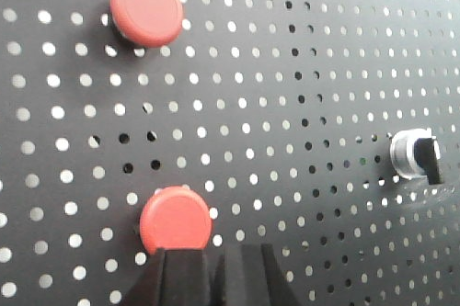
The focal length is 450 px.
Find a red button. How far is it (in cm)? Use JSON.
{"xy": [145, 6], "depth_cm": 22.2}
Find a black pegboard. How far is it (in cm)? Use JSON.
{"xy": [269, 110], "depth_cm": 28.5}
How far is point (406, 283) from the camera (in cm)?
34.0
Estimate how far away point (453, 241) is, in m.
0.373
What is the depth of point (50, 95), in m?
0.219
